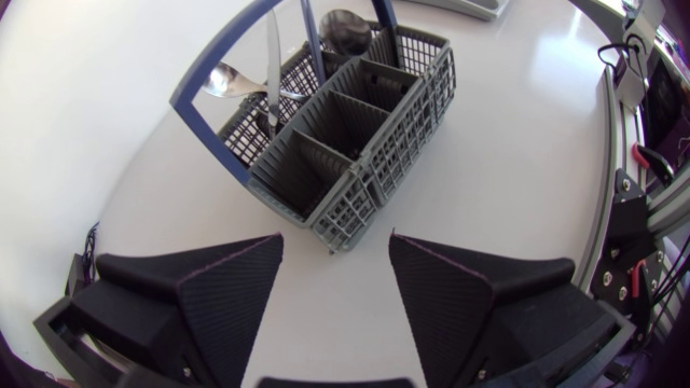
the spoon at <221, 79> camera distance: 211 mm.
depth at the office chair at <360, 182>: Not found.
